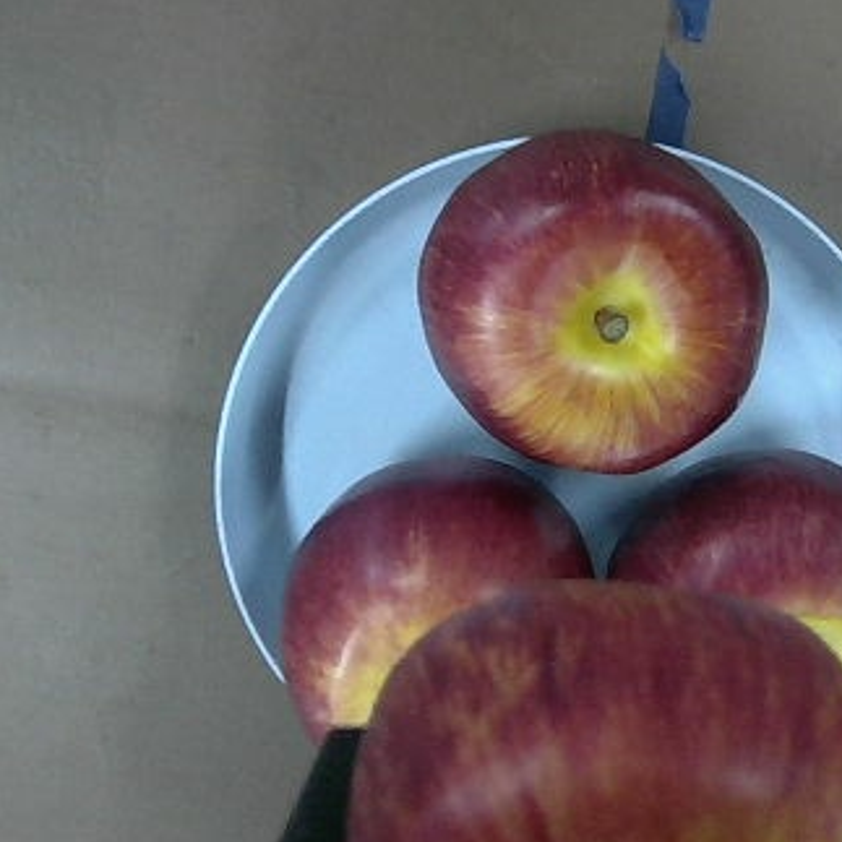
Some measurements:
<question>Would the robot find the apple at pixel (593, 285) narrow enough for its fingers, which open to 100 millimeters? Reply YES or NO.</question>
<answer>YES</answer>
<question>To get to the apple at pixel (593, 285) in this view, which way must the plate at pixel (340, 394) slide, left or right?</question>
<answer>right</answer>
